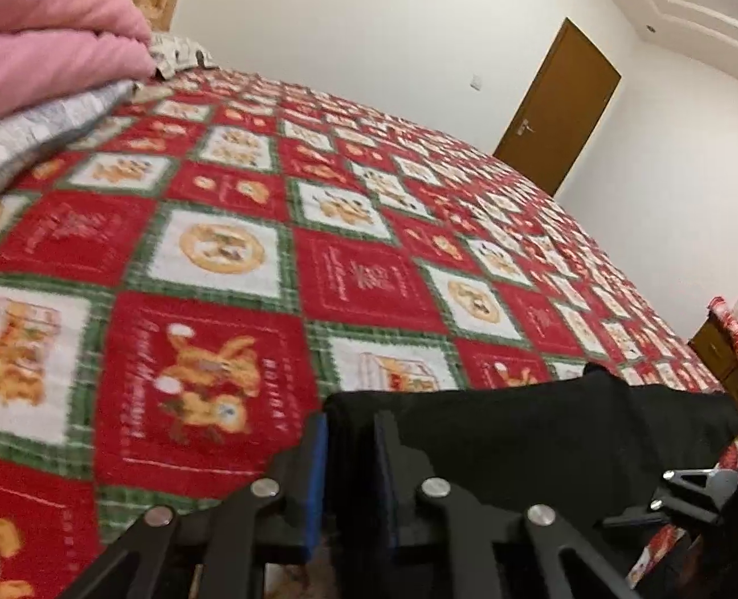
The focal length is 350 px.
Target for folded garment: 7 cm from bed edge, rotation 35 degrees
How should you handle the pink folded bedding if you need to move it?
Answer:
Grip it through several layers and lift it slowly so the stack doesn't unfold or topple.
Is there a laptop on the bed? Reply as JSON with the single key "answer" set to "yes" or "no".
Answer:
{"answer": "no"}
The spot at (x=268, y=213) nearer to the lens than the brown door at (x=559, y=109)?
Answer:
yes
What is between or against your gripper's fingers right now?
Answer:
Black fabric
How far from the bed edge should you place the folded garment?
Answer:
7 cm
So which is further, the spot at (x=410, y=171) or the spot at (x=525, y=429)?
Answer:
The spot at (x=410, y=171) is the more distant one.
